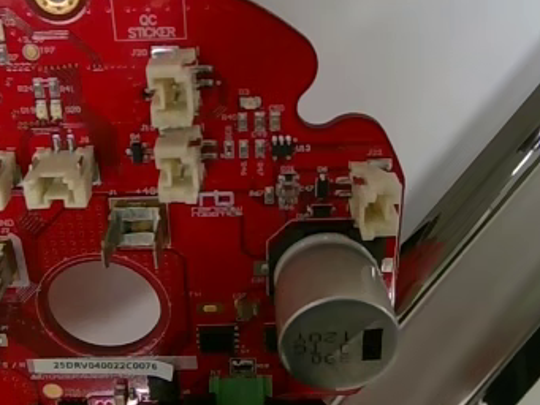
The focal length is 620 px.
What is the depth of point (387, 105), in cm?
13.2
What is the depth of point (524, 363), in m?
0.121
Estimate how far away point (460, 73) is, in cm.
13.5
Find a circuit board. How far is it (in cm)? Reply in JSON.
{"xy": [7, 132], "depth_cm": 9.1}
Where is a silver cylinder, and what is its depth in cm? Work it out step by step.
Position in the image: (331, 310)
Endpoints: (328, 232), (342, 390)
Size in the image = √((342 − 328)² + (390 − 232)²) = 159 px
True size ≈ 2.3 cm
Depth = focal length × true size / size in the image = 620 × 2.3 / 159 = 9.0 cm
